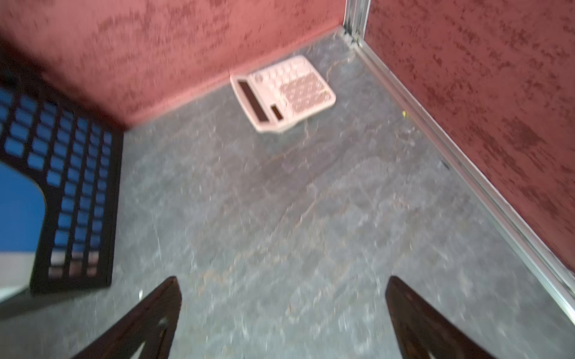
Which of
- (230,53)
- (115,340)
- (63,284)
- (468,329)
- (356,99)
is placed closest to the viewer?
(115,340)

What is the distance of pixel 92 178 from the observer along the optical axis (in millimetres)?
305

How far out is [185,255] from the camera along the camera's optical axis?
28.6 centimetres

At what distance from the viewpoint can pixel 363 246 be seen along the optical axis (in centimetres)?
25.5

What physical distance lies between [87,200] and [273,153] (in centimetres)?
27.6

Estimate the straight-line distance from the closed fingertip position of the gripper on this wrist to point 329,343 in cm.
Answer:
18.7

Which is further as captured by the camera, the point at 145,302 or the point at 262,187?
the point at 262,187

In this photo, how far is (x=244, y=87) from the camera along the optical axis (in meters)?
0.330

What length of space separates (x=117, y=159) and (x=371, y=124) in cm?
43.7

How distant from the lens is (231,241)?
0.283 m

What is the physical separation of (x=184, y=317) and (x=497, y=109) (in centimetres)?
46.9

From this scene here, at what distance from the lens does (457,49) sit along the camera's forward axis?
0.272 meters

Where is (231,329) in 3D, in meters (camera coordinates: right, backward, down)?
(-0.064, -0.245, 0.174)

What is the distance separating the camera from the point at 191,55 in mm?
355

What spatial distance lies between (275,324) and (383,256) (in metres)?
0.151

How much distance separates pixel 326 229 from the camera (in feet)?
0.883

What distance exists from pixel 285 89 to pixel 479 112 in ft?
0.912

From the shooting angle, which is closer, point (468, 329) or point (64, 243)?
point (468, 329)

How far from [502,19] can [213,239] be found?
1.377 feet

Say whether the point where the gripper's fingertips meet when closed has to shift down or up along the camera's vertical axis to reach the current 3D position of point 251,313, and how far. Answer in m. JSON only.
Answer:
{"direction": "down", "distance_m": 0.107}

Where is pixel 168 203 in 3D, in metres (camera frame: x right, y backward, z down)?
(-0.184, -0.320, 0.041)

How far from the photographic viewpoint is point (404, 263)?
242 mm

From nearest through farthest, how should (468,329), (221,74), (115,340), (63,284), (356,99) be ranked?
(115,340)
(468,329)
(63,284)
(356,99)
(221,74)

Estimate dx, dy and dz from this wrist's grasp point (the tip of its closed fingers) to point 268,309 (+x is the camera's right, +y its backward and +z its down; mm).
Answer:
(-19, -151, 101)

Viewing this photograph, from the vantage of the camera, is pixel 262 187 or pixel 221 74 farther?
pixel 221 74

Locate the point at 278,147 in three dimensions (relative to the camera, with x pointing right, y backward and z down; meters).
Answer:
(-0.008, -0.325, -0.043)

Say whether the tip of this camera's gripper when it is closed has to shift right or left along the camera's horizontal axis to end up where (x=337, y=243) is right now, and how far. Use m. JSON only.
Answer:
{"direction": "right", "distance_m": 0.069}
